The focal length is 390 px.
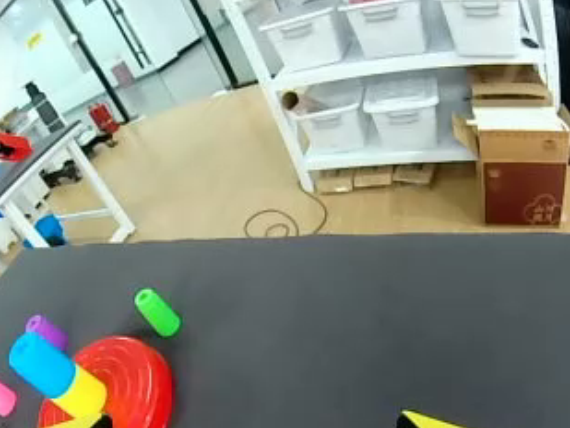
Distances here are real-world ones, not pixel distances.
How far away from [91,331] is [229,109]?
3.038 metres

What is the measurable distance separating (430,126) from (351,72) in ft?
1.312

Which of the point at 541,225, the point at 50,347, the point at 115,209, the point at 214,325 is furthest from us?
the point at 115,209

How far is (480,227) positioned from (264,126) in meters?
1.761

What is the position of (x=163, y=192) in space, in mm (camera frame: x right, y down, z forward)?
(-802, -157, 2513)

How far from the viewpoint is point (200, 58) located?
405.7 centimetres

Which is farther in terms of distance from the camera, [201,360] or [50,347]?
[201,360]

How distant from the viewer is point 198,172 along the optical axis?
2.546m

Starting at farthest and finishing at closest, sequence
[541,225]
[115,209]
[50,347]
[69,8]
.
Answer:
1. [69,8]
2. [115,209]
3. [541,225]
4. [50,347]

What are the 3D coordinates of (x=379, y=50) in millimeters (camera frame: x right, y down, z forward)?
(365, -651, 1411)

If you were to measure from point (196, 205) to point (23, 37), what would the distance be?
13.264 ft

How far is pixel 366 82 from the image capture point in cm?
175.9

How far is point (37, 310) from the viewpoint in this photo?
1.803 feet

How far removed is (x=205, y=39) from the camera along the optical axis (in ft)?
12.556

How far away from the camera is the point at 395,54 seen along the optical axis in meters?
1.397

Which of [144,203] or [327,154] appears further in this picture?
[144,203]

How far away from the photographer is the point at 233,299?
0.413 metres

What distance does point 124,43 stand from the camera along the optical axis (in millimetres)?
4030

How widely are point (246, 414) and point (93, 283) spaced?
1.208ft

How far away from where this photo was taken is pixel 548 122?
1.090 meters

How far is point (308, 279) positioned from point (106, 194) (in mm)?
2141

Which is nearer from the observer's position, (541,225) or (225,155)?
(541,225)

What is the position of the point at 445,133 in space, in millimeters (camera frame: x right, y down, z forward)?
(717, -383, 1639)
